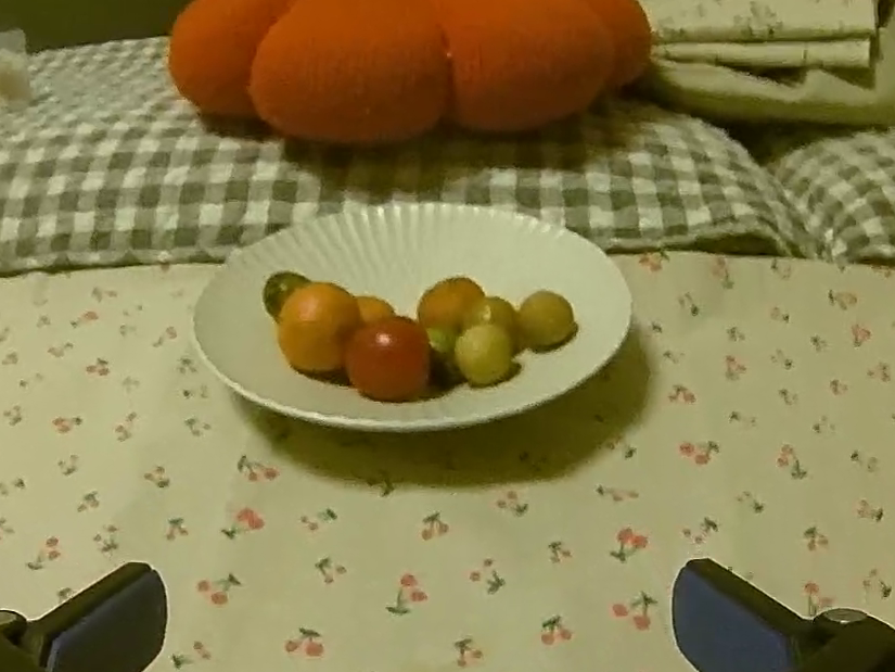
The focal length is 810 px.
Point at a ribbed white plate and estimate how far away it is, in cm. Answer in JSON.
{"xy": [393, 254], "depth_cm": 46.3}
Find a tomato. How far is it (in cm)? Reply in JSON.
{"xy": [386, 352], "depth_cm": 34.7}
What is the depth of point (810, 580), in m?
0.28
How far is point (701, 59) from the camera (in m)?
0.61
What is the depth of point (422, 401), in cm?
35.6
